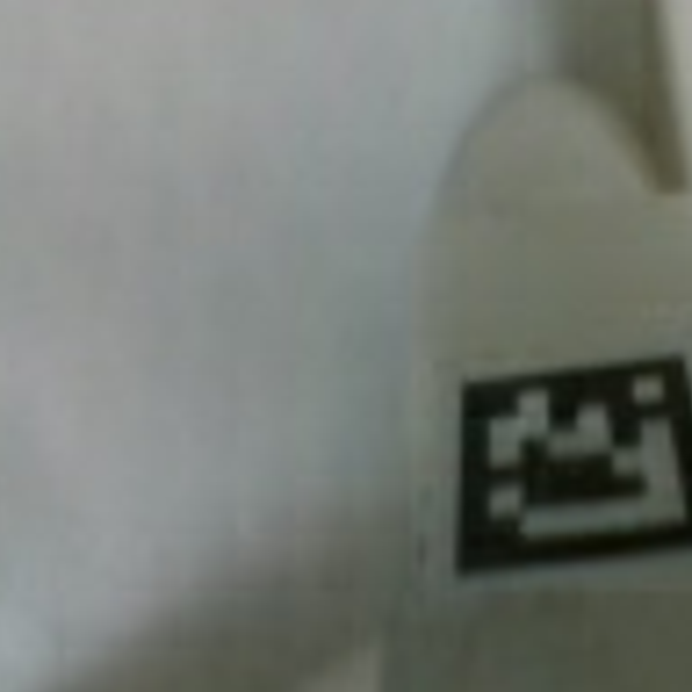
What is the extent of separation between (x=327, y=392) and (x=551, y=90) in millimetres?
39

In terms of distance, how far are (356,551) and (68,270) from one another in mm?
43

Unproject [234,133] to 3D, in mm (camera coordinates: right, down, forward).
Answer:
(-14, -15, 152)

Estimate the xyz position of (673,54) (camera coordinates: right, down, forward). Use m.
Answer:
(0.037, -0.019, 0.126)

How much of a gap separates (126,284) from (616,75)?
67 mm

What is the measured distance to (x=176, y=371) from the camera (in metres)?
0.160

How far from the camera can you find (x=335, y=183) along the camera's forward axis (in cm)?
15.2

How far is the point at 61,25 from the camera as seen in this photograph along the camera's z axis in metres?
0.152

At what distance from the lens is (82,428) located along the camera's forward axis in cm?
16.3

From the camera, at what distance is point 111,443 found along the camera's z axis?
163 millimetres

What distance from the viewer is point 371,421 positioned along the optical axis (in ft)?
0.518

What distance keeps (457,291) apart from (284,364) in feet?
0.172

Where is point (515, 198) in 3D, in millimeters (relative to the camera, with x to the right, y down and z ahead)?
(21, -10, 140)

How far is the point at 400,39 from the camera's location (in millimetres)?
147

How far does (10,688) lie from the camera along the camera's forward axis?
0.172m

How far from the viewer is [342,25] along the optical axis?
0.147m

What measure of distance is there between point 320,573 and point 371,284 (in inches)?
1.00

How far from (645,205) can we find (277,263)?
5.7cm
